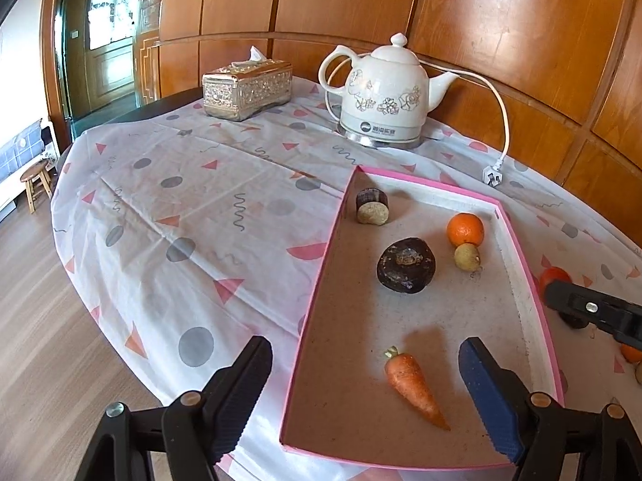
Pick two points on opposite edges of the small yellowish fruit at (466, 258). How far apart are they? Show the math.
Real size ≈ 2.8 cm
Edges: (463, 243), (470, 272)
Size in the image = √((470 - 463)² + (272 - 243)²) = 30 px
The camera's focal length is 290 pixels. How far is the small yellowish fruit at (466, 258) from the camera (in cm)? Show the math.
Depth = focal length · real size / size in the image = 290 · 2.8 / 30 = 27.1 cm
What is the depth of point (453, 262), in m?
0.28
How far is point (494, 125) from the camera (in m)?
0.47
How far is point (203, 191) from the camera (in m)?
0.30
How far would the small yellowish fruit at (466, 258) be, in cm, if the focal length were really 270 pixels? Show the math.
Depth = focal length · real size / size in the image = 270 · 2.8 / 30 = 25.2 cm
